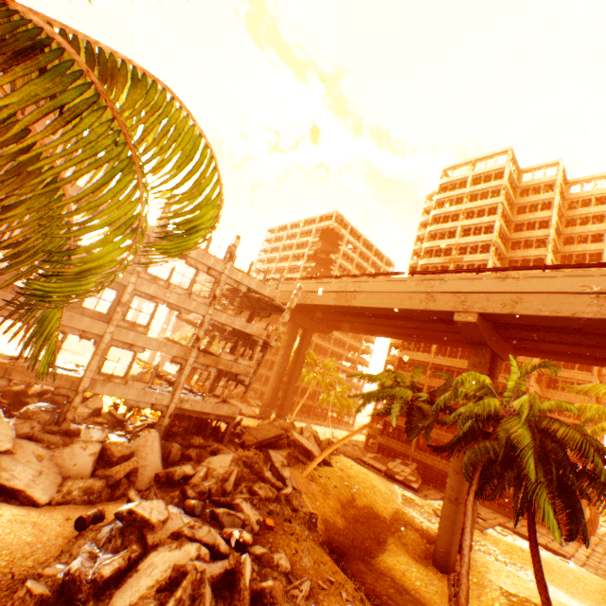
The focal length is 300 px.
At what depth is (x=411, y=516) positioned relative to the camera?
2556 cm

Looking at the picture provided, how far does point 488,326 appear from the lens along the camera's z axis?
2362cm

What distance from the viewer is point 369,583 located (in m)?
16.3

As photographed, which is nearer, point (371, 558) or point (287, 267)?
point (371, 558)

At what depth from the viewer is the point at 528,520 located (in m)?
13.6

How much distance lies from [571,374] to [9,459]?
52110 millimetres

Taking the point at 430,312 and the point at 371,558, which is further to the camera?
the point at 430,312

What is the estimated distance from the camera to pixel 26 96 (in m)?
2.14

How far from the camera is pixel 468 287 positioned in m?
22.8

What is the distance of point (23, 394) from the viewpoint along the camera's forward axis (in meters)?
18.0

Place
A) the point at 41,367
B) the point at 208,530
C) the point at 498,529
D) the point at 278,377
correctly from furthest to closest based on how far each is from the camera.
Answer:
the point at 278,377
the point at 498,529
the point at 208,530
the point at 41,367

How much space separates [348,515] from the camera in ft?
73.0

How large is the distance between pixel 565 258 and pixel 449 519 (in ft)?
141

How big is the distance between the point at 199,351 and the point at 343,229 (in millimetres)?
51859

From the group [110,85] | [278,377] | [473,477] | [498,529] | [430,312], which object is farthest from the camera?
[278,377]

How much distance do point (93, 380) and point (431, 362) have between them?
37367 millimetres

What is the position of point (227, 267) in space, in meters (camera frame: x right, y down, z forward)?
(-5.28, -2.49, 21.27)

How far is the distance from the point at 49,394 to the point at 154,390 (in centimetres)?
663

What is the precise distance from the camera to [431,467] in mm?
35844

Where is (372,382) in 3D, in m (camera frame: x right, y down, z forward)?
(4.54, 5.15, 19.75)

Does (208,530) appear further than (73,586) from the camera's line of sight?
Yes

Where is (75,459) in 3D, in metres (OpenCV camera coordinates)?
(-10.55, 7.26, 14.03)

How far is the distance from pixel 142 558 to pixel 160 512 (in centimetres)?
163
